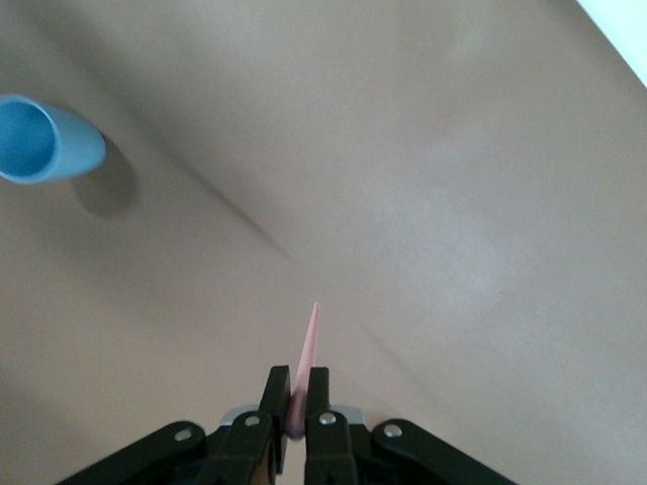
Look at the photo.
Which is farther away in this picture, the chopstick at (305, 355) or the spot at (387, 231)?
spot at (387, 231)
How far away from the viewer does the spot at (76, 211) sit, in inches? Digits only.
19.0
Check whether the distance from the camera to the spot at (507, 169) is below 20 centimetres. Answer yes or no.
no
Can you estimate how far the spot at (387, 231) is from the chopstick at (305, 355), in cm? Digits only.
30.8
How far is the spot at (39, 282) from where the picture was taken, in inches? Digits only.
19.7
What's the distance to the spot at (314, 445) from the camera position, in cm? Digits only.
10.2
